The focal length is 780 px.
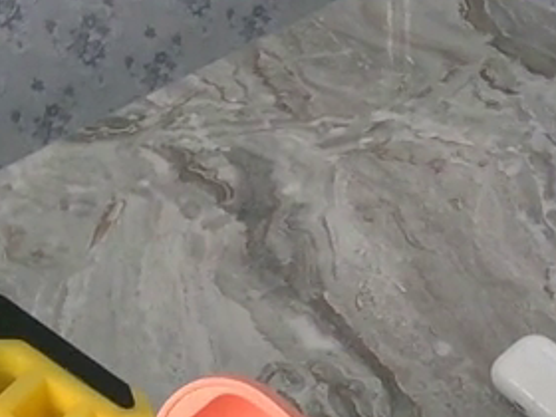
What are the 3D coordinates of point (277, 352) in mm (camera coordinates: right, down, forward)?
(0, 89, 475)

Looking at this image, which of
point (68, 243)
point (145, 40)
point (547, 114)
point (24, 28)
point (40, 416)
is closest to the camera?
point (40, 416)

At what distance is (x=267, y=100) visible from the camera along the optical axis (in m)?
0.663

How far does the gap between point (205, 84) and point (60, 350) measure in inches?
21.87

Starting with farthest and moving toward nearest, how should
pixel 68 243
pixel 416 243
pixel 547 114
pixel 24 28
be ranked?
pixel 24 28 → pixel 547 114 → pixel 68 243 → pixel 416 243

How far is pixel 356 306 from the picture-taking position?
1.621ft

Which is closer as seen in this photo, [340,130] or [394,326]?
[394,326]

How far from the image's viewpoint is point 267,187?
584 mm

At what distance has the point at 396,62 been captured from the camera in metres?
0.684

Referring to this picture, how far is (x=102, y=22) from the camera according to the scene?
2.312 feet

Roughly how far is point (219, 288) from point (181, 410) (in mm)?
402

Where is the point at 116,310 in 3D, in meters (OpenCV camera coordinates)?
(-0.107, 0.068, 0.514)

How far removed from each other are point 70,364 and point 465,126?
50.8cm

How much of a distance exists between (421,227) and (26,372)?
421mm

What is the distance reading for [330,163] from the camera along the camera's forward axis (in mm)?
597

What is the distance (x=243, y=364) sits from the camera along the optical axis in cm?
47.2

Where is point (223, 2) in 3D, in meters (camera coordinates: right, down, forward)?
(-0.053, -0.199, 0.776)

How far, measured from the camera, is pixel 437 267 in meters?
0.510

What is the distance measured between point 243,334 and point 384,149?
19.8 centimetres

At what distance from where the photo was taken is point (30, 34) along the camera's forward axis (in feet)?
2.196

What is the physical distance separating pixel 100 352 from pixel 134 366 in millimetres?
26

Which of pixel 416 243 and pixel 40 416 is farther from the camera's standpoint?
pixel 416 243

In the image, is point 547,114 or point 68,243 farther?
point 547,114
